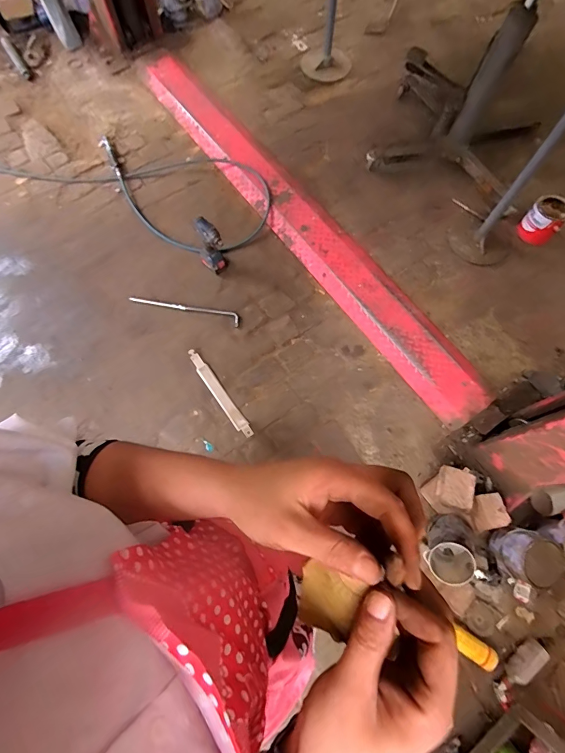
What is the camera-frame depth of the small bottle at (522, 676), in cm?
124.5
